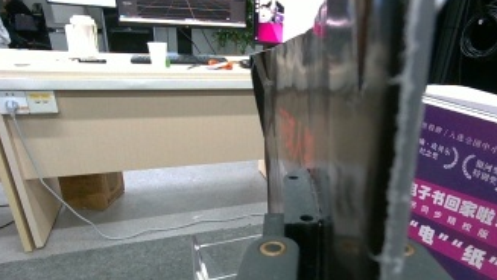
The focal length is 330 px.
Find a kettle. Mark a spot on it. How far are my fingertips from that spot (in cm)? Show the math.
Where the fingertips would meet: pixel (319, 194), depth: about 11.4 cm
Kettle: pixel (82, 35), depth: about 136.7 cm
Forward = object depth - fingertip depth = 136.7 - 11.4 = 125.3 cm
Right of the fingertips: about -88.1 cm
Down from the fingertips: about -57.8 cm
Distance = sqrt(forward^2 + right^2 + down^2) = sqrt(125.3^2 + (-88.1)^2 + (-57.8)^2) = 163.7 cm
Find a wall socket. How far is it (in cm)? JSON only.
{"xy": [26, 102], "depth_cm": 114.1}
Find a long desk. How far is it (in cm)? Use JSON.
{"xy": [114, 66], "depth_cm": 131.2}
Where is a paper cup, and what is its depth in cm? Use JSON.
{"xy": [157, 54], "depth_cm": 134.9}
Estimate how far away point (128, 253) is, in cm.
141.8
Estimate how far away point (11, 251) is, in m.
1.355
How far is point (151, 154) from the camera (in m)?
1.395
